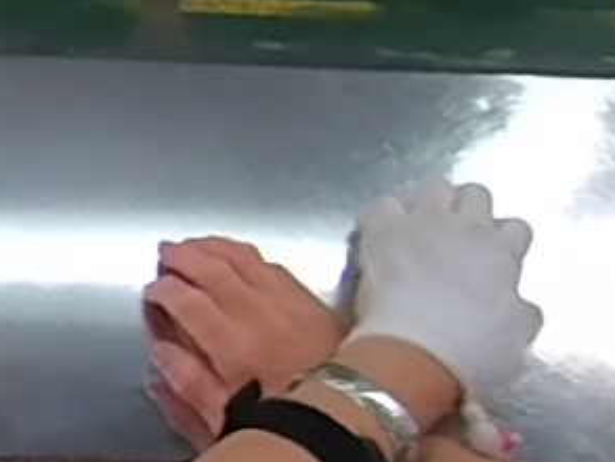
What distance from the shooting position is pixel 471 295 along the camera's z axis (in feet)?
1.757

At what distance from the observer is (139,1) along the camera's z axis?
0.711 meters

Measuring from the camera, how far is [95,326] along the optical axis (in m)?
0.575

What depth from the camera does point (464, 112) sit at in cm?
67.1

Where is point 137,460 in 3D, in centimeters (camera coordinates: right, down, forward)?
(-7.9, 10.7, 54.1)

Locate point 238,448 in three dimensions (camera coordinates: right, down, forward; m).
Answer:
(-0.026, 0.079, 0.429)

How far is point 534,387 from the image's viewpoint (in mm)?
589

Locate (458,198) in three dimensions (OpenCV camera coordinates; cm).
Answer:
(7.0, -1.5, 58.4)

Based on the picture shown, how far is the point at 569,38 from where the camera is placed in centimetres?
74.2

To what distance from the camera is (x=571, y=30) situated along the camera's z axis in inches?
29.30

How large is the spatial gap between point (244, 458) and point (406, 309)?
121 mm

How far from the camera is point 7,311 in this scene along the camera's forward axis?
1.864 ft

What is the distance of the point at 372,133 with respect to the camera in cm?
66.8
